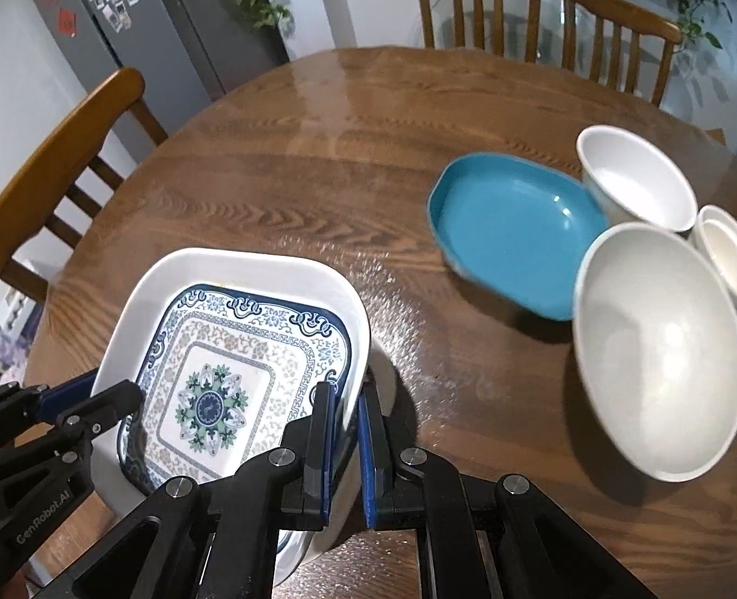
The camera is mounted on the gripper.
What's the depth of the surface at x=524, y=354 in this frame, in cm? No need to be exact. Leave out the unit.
19
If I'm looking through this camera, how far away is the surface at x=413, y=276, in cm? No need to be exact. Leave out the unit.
22
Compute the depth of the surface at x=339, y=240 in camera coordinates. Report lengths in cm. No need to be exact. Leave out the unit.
25
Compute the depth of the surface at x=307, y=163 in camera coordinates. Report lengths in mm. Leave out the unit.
302
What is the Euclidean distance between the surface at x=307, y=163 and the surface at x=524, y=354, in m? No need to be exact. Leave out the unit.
0.25
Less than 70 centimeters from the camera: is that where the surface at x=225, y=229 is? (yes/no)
Yes.
